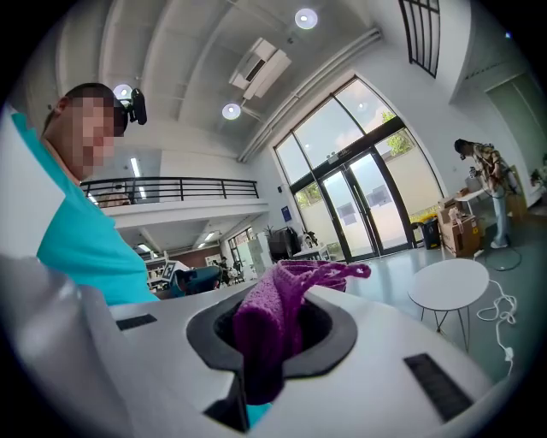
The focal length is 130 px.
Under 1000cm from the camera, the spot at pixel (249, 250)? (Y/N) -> Y
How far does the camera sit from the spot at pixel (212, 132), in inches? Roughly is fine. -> The spot at pixel (212, 132) sits about 171in away.
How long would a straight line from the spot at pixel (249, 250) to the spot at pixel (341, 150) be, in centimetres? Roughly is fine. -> ~460cm
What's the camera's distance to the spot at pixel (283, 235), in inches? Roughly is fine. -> Around 150in.
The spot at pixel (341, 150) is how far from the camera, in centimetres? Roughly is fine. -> 292cm or so.
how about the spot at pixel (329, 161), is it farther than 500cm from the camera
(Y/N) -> N
